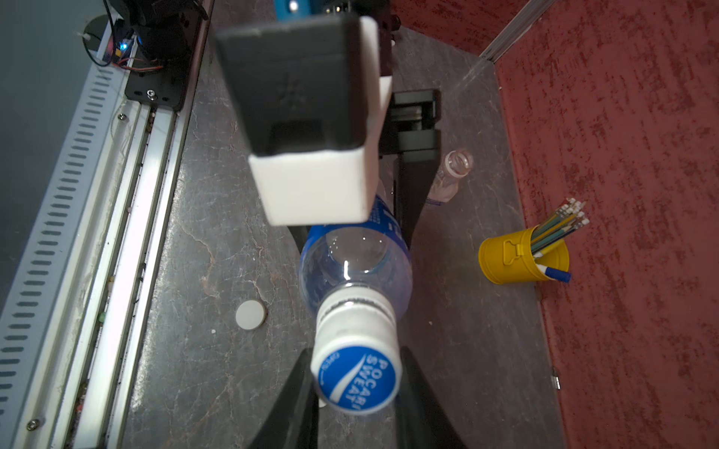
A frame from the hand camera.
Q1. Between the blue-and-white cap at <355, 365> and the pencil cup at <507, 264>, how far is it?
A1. approx. 47.1 cm

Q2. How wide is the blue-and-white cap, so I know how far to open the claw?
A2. approx. 2.6 cm

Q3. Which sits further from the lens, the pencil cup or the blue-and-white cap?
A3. the pencil cup

